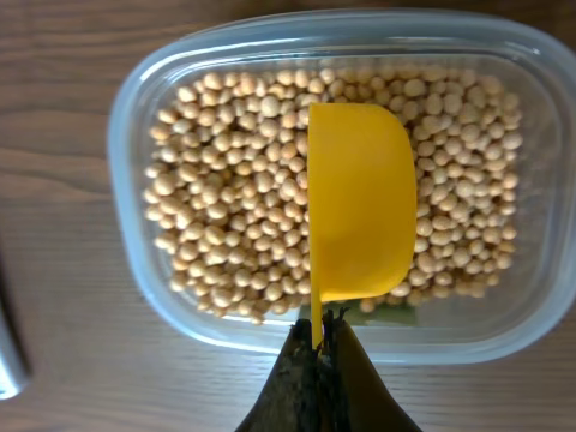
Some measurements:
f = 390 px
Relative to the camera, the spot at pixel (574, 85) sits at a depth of 0.105 m.
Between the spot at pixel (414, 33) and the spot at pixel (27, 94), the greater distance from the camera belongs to the spot at pixel (27, 94).
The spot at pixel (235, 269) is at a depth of 0.159 m.
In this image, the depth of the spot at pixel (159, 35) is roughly 0.194 m.
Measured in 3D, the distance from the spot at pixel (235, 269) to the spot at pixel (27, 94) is 0.163 m.
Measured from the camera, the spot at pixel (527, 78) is 0.116 m away.
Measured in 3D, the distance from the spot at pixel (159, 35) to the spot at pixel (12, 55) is 0.086 m.
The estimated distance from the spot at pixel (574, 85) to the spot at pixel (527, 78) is 0.014 m.
